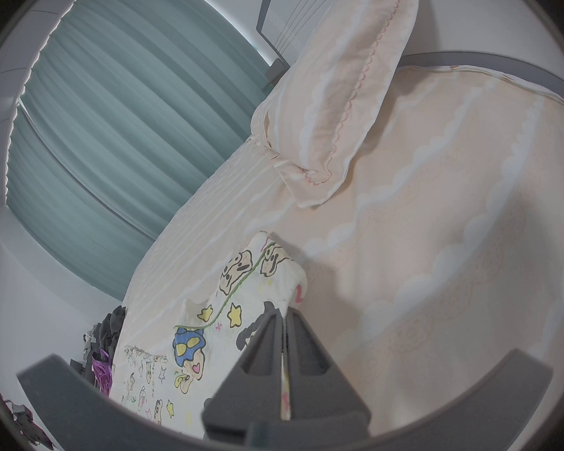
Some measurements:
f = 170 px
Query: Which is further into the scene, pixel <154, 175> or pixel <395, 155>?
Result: Farther: pixel <154, 175>
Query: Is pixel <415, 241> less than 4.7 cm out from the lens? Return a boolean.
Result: false
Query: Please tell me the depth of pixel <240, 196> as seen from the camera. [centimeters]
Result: Depth: 31.8 cm.
